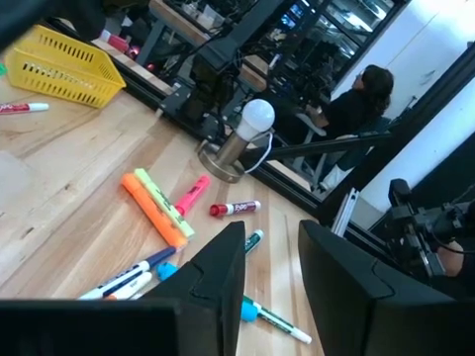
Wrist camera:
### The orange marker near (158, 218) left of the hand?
Yep

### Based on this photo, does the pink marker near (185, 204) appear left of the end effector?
Yep

